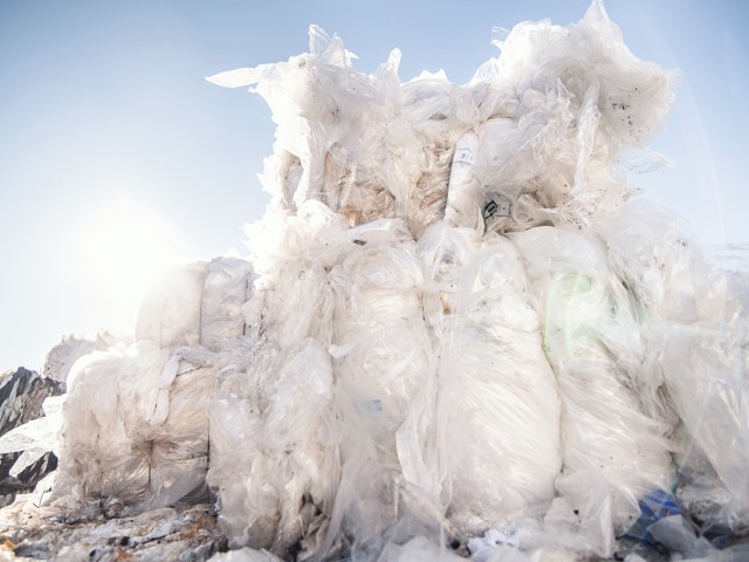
breadth of the stack of plastic bales seen at (153, 393) (metres)	1.10
the stack of plastic bales seen at (153, 393) major axis length (metres)	1.90
the stack of plastic bales seen at (153, 393) distance from lens (metres)	3.43
